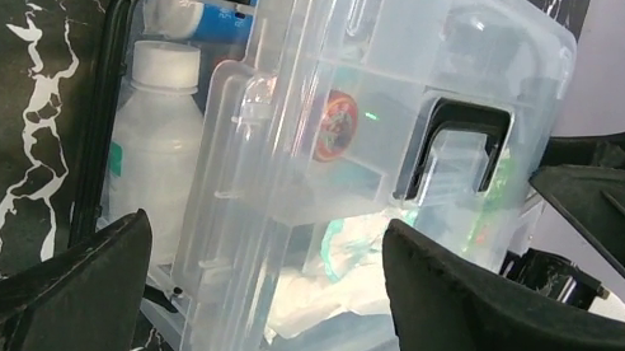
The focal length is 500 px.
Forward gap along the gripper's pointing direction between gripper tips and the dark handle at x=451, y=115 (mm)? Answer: The dark handle at x=451, y=115 is 55 millimetres ahead.
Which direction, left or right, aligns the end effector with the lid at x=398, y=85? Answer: Right, as far as I can tell.
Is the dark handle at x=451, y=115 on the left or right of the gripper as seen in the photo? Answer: The answer is right.
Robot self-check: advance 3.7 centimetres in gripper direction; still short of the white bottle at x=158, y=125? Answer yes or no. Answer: Yes.
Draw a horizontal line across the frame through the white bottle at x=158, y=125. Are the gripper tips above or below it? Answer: The gripper tips appear below the white bottle at x=158, y=125 in the frame.
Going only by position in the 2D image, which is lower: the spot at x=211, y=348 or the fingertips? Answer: The spot at x=211, y=348 is lower in the 2D image.
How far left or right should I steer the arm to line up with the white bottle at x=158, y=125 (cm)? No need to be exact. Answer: Estimate: 5 centimetres left.
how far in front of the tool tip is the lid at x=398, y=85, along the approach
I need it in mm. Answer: Approx. 41 millimetres.
